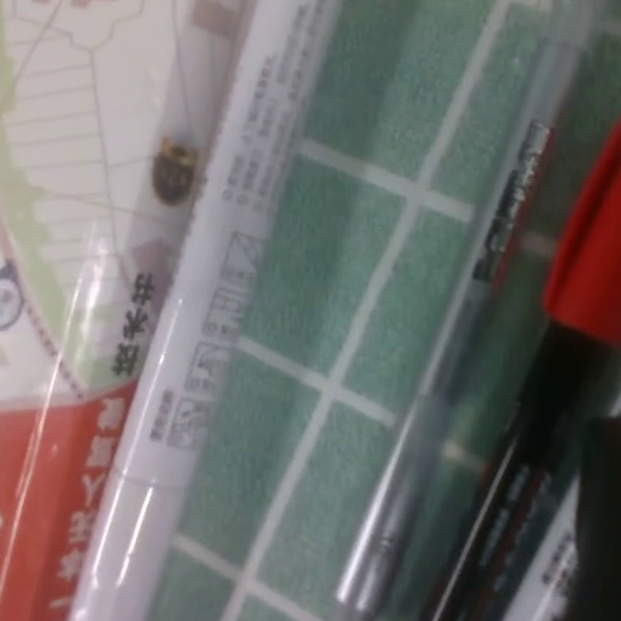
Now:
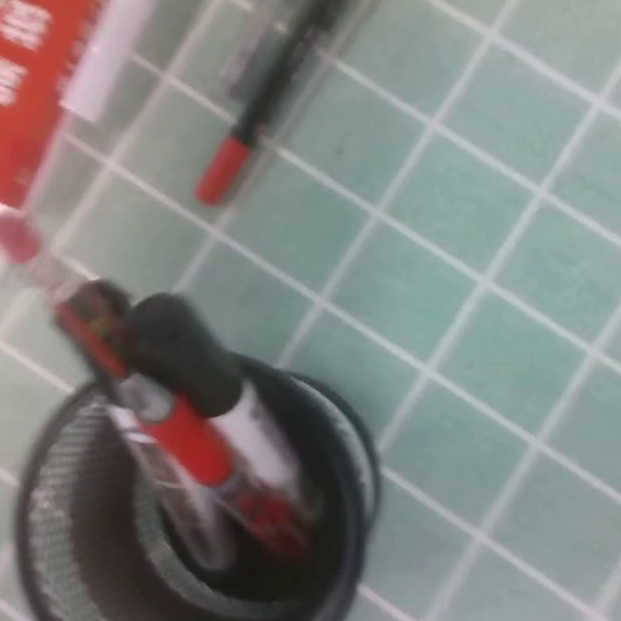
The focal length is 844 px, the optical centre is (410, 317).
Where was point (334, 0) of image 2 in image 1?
[553, 399]
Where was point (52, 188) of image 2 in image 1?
out of view
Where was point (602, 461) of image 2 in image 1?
out of view
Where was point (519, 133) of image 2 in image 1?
out of view
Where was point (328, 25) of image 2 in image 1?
[548, 444]
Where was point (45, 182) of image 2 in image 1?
out of view
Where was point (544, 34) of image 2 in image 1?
out of view
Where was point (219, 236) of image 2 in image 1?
out of view
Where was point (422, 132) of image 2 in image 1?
out of view
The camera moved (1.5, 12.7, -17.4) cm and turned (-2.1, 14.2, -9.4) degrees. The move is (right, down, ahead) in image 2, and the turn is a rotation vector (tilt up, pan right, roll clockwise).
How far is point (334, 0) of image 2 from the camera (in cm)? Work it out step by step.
Match in image 1: (553, 399)
Lens distortion: small
With the camera's turn undone = (553, 399) rotated by (2.1, -14.2, 9.4) degrees = (331, 372)
Shift in y = 372 − 0 = 372 px
Pixels from centre = 372 − 317 = 55 px
Depth = (focal length × move down − pixels from centre × move ahead) ÷ shift = (844 × 12.7 − 55 × (-17.4)) ÷ 372 = (10718.8 − (-957)) ÷ 372 = 11675.8 ÷ 372 = 31.4 cm
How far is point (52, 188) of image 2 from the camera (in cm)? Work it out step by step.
Match in image 1: out of view, so can't triangulate
Depth by eye ≈ 32.5 cm
